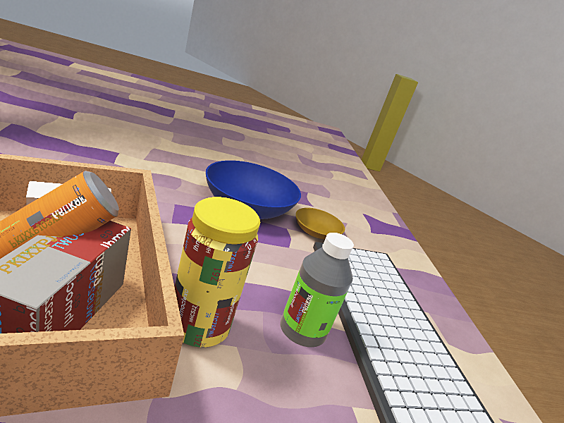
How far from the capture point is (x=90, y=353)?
12.32 inches

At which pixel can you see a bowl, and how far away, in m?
(319, 222), 0.740 m

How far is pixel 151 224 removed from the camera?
1.507 ft

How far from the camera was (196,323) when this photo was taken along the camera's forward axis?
0.405 m

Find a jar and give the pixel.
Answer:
[214, 268]

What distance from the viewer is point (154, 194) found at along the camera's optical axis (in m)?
0.518

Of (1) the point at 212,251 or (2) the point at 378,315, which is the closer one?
(1) the point at 212,251

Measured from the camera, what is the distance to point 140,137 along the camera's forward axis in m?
0.856

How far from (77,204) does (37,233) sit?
0.145 feet

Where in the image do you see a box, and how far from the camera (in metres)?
[61, 279], 0.344 metres

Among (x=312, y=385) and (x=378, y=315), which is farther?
(x=378, y=315)

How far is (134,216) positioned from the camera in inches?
23.11

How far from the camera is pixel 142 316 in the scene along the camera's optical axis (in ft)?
1.435

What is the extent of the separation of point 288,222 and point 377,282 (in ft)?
0.628

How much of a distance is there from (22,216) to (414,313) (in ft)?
1.539

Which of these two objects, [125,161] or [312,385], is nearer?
[312,385]

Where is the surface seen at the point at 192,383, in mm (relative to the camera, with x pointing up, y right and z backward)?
(-159, -83, -388)

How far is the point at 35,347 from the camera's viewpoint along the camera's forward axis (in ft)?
0.961

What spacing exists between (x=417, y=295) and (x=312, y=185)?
351 mm

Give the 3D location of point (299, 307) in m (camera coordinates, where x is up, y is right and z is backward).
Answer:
(-0.104, 0.020, -0.454)
